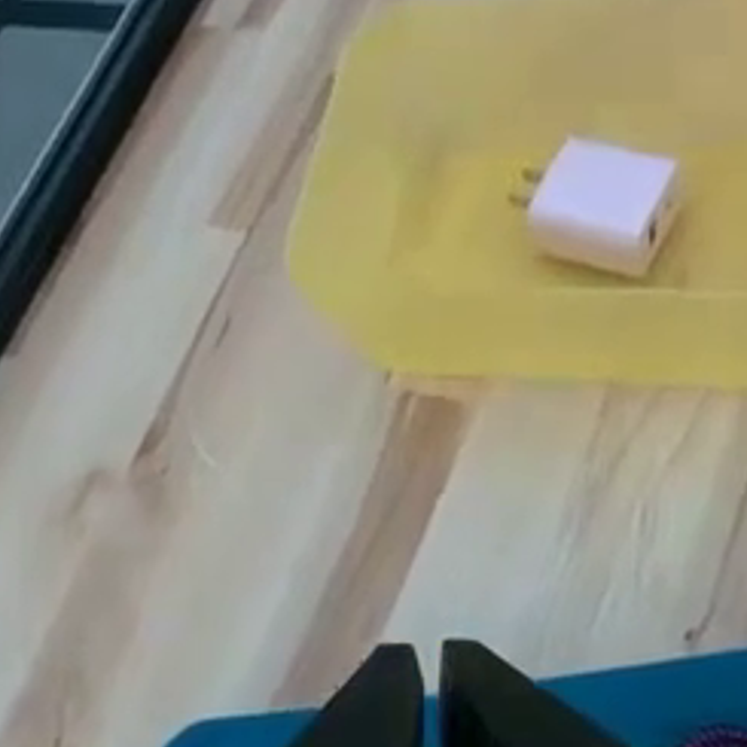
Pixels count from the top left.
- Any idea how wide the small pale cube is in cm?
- 4.9cm
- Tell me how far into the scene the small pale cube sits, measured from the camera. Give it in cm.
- 35.9cm
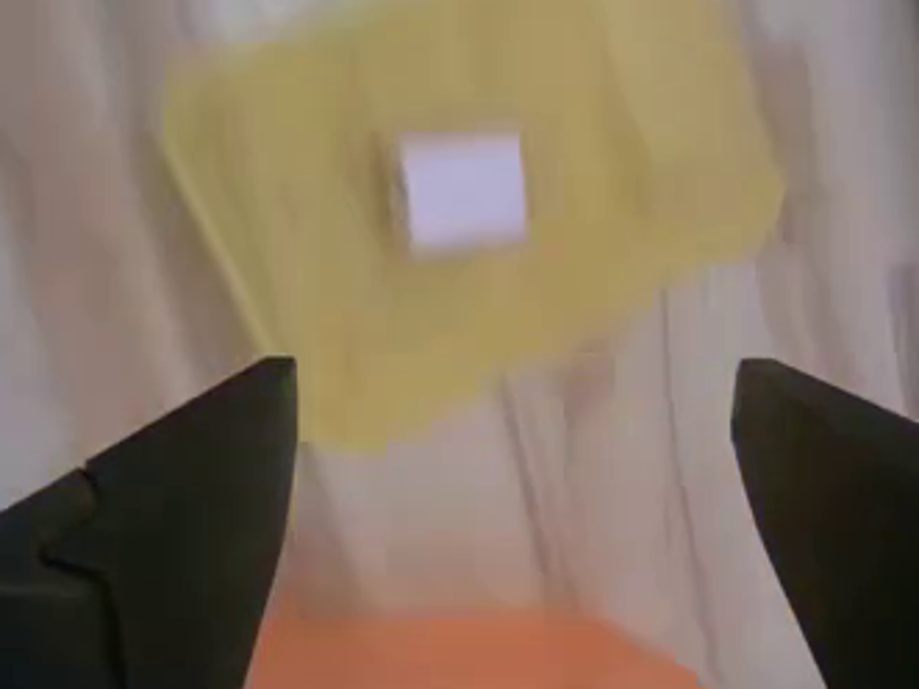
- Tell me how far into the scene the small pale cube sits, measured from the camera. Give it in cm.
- 31.7cm
